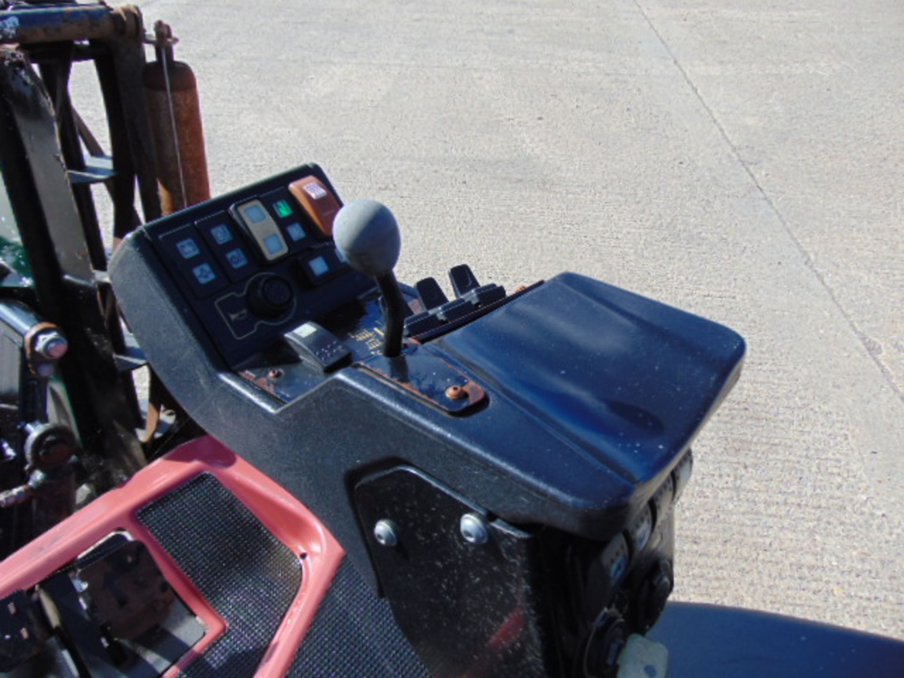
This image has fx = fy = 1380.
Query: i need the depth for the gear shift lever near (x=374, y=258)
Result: 86.5 cm
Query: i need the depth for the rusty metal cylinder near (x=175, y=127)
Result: 127.3 cm
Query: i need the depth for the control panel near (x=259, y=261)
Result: 108.6 cm
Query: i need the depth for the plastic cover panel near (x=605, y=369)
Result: 91.2 cm
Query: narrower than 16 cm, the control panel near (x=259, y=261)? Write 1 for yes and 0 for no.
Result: 1
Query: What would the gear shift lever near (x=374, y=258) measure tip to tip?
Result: 9.9 cm
